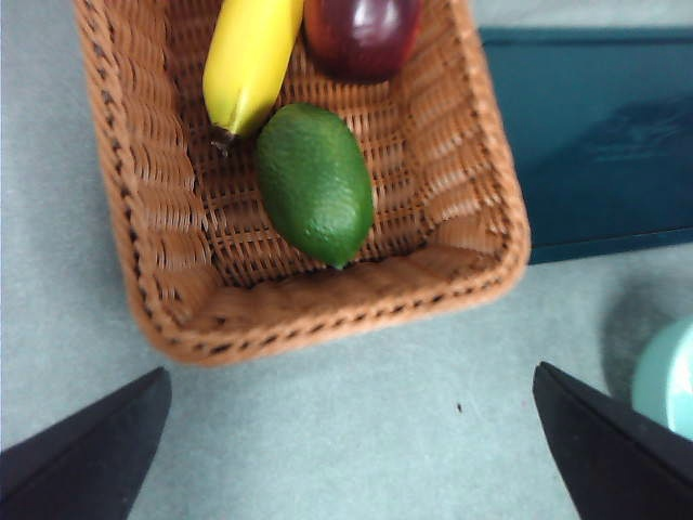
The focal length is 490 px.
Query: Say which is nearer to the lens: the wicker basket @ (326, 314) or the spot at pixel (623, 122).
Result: wicker basket @ (326, 314)
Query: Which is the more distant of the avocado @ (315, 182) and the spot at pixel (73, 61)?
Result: spot at pixel (73, 61)
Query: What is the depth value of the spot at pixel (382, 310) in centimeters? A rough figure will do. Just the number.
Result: 23
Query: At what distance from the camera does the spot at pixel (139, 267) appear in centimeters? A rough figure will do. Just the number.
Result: 22
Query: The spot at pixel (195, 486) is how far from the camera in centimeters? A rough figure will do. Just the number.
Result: 26
